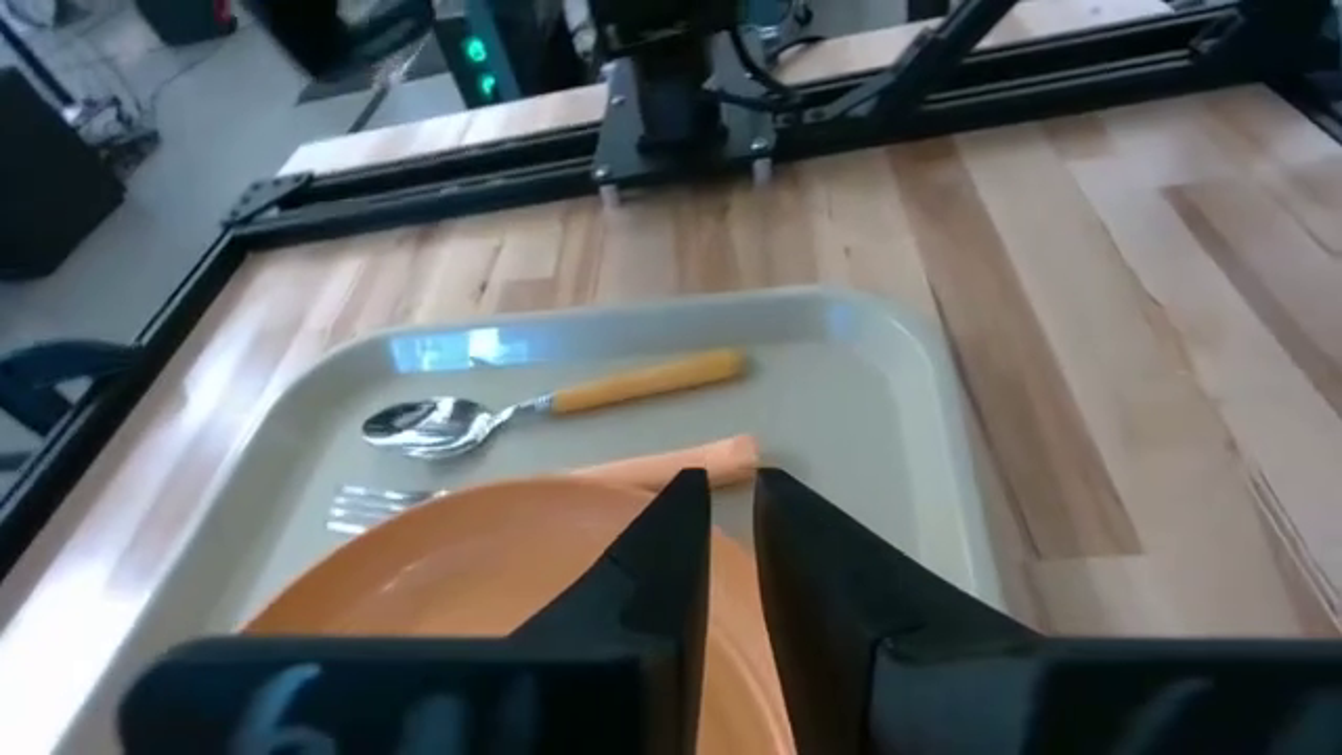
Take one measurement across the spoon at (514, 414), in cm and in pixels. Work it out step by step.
Real size: about 18.7 cm
Endpoints: (368, 440), (730, 378)
Apparent size = sqrt((730 - 368)^2 + (440 - 378)^2) = 367 px
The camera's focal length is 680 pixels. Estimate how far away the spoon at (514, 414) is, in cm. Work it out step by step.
Distance from the camera = focal length * real size / apparent size = 680 * 18.7 / 367 = 34.6 cm
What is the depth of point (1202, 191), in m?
0.36
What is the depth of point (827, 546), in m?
0.08
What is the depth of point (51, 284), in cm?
258.8
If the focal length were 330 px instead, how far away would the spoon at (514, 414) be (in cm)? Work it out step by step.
Distance from the camera = focal length * real size / apparent size = 330 * 18.7 / 367 = 16.8 cm
